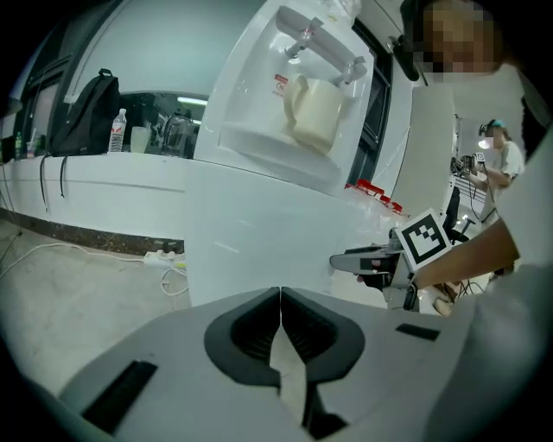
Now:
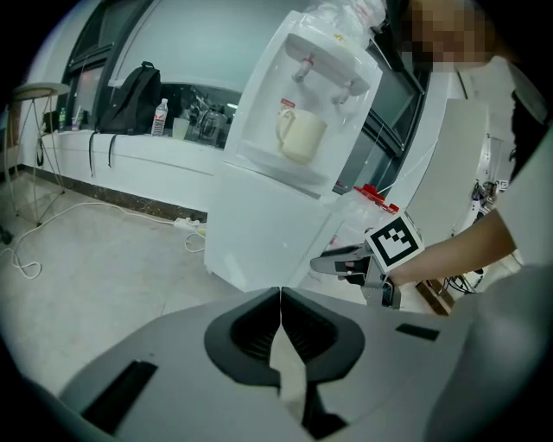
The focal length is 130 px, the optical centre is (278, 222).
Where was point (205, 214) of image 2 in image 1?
[180, 242]
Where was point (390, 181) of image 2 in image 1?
[369, 175]
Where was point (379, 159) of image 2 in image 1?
[355, 155]
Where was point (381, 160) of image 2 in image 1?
[357, 155]
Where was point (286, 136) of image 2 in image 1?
[299, 111]
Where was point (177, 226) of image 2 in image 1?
[148, 263]
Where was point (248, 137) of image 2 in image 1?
[236, 119]
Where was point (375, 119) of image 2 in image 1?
hidden
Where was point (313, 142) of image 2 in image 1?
[334, 122]
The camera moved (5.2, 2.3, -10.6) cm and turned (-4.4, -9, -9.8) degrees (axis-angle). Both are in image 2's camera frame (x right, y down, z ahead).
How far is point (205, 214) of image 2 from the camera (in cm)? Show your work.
Match in image 1: (180, 242)
Lens distortion: too large to triangulate
Estimated depth ≈ 59.0 cm
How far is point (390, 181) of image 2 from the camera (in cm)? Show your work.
Match in image 1: (369, 175)
Lens distortion: too large to triangulate
Estimated depth ≈ 101.9 cm
